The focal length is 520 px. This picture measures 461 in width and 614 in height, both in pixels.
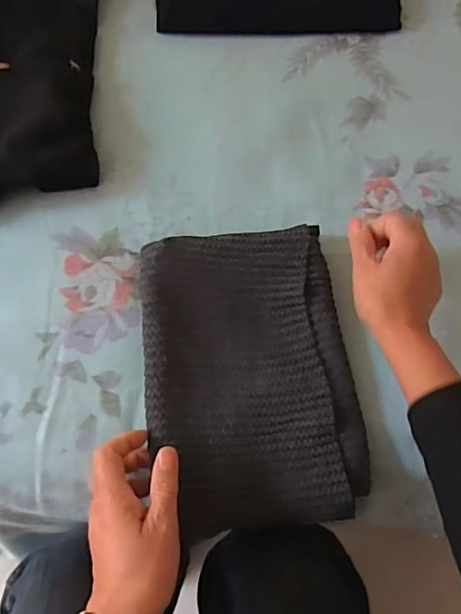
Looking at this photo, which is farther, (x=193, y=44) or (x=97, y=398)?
(x=193, y=44)

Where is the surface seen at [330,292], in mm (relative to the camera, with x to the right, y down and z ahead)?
(96, -14, 490)

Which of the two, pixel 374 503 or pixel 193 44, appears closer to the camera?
pixel 374 503

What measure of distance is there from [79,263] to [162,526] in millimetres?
271

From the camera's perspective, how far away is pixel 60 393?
0.461 m

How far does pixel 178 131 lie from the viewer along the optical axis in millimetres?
588

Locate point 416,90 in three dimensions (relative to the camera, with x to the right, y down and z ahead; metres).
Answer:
(0.223, -0.258, 0.612)

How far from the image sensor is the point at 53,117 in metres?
0.551

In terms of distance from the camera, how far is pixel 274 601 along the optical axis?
16.98 inches

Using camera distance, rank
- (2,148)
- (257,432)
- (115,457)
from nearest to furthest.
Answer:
1. (115,457)
2. (257,432)
3. (2,148)

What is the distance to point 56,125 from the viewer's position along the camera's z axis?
551 mm

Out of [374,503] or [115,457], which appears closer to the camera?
[115,457]

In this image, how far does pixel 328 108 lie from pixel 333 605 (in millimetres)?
520

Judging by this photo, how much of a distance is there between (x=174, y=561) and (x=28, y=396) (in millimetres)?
195

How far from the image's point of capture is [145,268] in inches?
19.25

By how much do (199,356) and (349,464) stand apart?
0.160m

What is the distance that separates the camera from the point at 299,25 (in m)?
0.662

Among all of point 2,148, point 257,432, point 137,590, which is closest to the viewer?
point 137,590

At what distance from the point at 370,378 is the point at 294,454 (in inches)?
3.93

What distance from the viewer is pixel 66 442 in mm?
448

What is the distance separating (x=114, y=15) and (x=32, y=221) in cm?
30.4

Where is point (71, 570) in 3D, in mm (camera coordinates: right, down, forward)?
(-122, 204, 401)

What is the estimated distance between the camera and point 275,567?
1.454ft
